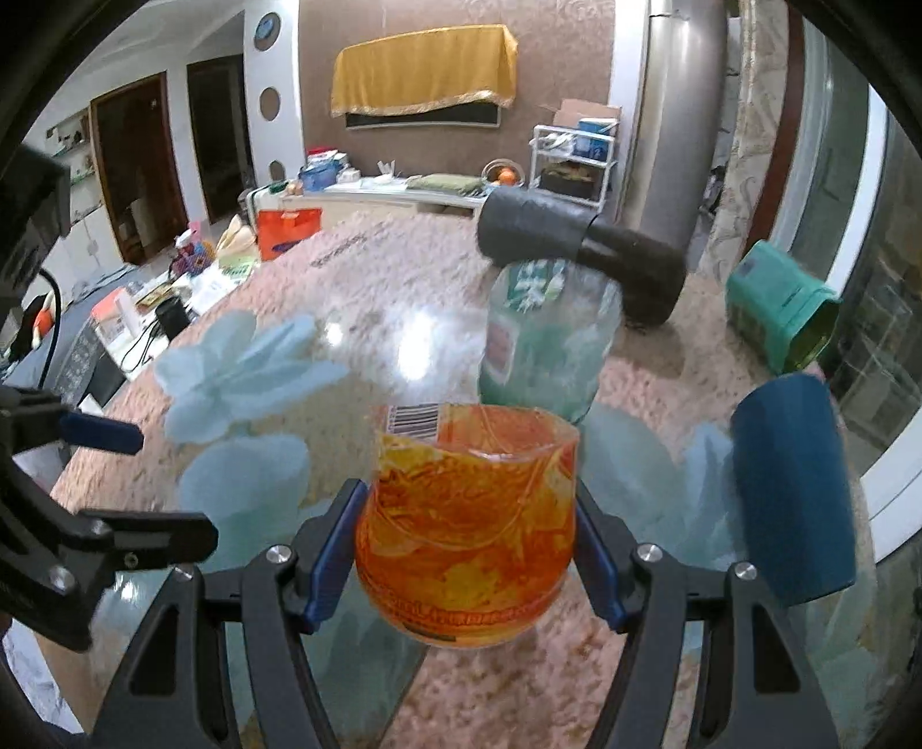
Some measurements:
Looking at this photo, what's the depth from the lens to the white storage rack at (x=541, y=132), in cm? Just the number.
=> 115
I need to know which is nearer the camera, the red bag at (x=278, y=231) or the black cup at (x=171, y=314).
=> black cup
